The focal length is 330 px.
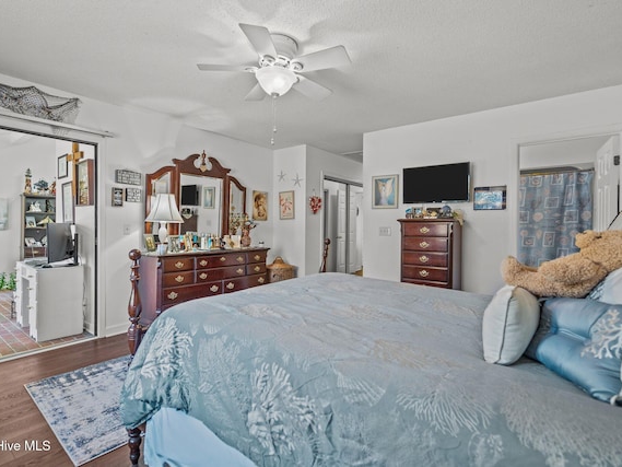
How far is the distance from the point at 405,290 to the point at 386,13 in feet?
5.62

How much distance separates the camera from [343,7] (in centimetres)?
196

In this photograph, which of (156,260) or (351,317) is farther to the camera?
(156,260)

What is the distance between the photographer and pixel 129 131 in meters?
3.72

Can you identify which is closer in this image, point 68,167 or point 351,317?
point 351,317

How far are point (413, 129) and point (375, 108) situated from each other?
2.74 feet

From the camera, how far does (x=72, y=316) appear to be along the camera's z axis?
3533 millimetres

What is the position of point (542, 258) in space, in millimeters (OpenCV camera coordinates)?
(3501, 382, 5163)

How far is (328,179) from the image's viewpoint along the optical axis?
5.98m

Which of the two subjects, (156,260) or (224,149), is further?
(224,149)

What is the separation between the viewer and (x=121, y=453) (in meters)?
1.75

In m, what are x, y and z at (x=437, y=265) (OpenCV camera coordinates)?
(1.37, 0.34, 3.65)

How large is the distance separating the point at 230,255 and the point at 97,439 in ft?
8.32

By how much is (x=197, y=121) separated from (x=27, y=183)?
3.46m

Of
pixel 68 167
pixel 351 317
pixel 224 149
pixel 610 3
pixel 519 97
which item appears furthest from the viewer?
pixel 224 149

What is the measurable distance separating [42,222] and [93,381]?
434cm

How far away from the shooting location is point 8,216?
533 centimetres

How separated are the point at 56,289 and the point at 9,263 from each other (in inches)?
118

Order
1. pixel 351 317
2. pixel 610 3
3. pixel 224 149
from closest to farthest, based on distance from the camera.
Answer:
1. pixel 351 317
2. pixel 610 3
3. pixel 224 149

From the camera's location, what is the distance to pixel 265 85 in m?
2.39

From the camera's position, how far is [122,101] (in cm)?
345

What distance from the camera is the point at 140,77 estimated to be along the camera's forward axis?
2.87 m

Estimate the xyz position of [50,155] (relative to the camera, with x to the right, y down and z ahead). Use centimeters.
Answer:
(-441, -131, 551)
